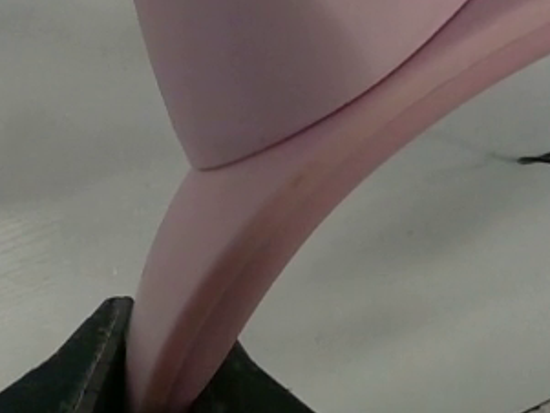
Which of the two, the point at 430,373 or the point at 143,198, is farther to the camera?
the point at 430,373

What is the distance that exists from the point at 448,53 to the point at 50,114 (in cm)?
23.0

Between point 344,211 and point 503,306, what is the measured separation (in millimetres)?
126

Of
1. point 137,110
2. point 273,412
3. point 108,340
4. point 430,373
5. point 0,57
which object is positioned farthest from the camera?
point 430,373

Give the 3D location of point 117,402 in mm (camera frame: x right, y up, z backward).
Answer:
(-25, -31, -110)

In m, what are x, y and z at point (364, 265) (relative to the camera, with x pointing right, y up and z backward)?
(0.045, -0.031, -0.371)

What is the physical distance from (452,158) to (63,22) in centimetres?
20.4

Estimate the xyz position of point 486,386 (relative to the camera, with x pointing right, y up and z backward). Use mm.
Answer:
(124, -106, -432)

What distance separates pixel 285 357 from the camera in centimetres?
36.6

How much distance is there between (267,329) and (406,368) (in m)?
0.09

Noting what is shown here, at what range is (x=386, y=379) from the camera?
39.8 cm

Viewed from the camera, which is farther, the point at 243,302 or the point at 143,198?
the point at 143,198

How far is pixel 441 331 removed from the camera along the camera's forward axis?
1.329 ft

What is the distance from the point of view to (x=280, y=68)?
0.10m

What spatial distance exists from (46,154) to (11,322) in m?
0.08

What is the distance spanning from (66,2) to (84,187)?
7.5 cm

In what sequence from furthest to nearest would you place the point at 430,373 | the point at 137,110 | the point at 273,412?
1. the point at 430,373
2. the point at 137,110
3. the point at 273,412

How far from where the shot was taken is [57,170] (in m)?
0.29

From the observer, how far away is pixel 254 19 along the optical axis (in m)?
0.10

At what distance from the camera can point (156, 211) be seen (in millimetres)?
315

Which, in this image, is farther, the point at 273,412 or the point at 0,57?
the point at 0,57

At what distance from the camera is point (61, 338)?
0.31 metres

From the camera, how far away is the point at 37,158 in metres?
0.29
